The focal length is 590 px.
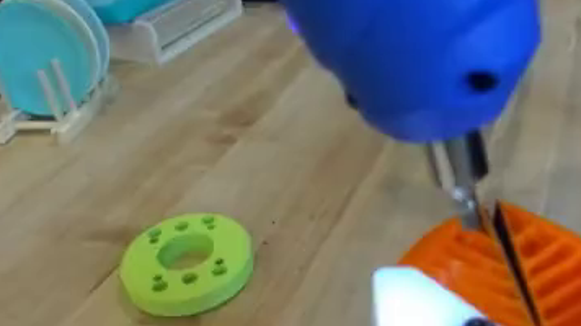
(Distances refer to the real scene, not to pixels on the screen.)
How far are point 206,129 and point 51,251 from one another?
0.625 feet

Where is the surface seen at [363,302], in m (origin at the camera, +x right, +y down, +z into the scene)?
(0.048, 0.091, 0.383)

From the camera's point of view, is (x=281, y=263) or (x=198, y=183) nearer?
(x=281, y=263)

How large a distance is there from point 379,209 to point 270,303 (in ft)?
0.395

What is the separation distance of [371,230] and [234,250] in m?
0.103

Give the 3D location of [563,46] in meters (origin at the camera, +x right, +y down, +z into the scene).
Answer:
(0.315, -0.135, 0.662)

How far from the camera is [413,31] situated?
0.298 feet

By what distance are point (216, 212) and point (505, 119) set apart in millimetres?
281

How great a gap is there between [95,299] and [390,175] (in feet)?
0.804

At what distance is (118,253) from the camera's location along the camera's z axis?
0.457 metres

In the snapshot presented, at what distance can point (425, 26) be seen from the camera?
0.295ft

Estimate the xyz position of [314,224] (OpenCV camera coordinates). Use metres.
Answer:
(0.019, 0.047, 0.456)

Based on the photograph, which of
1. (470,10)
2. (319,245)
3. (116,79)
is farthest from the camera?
(116,79)

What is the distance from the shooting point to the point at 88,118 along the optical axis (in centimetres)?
64.0

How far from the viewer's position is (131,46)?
2.454 ft

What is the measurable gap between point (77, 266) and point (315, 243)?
175 mm

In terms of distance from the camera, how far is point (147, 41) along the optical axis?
0.730 meters

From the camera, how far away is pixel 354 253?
422 millimetres

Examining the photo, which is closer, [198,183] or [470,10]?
[470,10]

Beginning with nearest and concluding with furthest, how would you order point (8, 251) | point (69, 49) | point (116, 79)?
point (8, 251)
point (69, 49)
point (116, 79)

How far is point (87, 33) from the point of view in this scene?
0.609 metres

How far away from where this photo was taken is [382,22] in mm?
91
